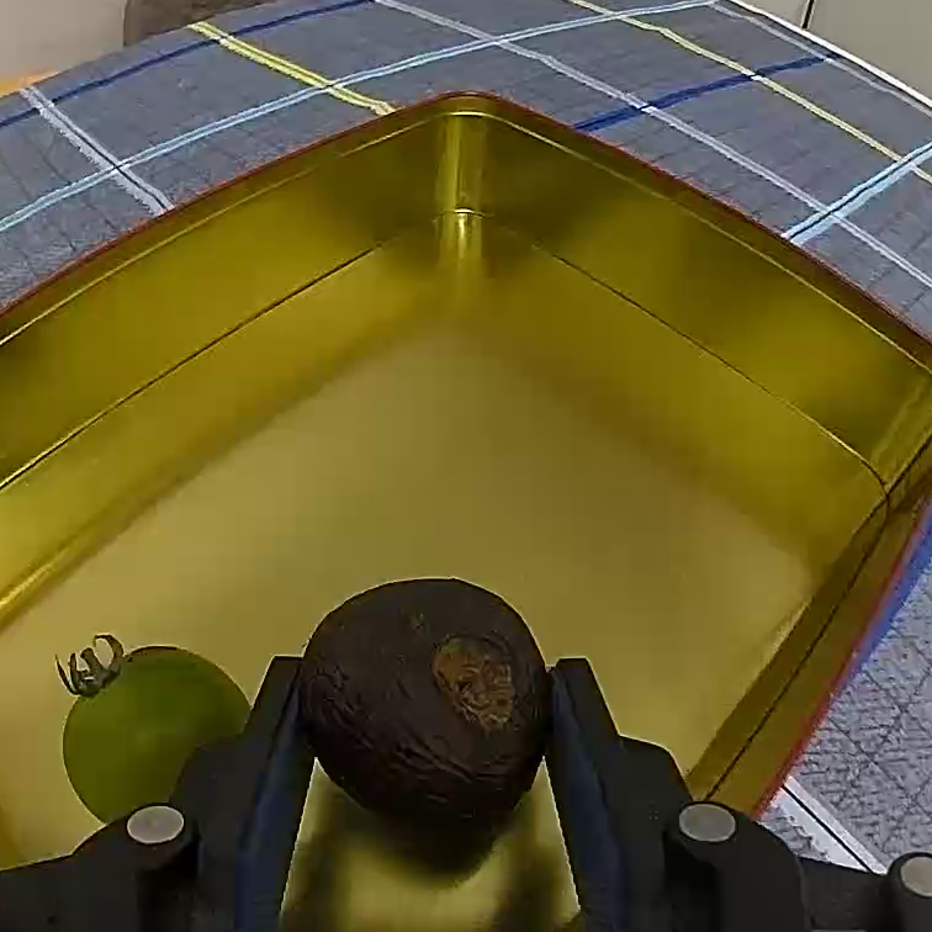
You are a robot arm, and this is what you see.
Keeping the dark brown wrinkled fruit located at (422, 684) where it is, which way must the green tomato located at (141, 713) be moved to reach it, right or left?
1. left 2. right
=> 2
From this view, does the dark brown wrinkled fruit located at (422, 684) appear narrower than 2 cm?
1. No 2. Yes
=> 1
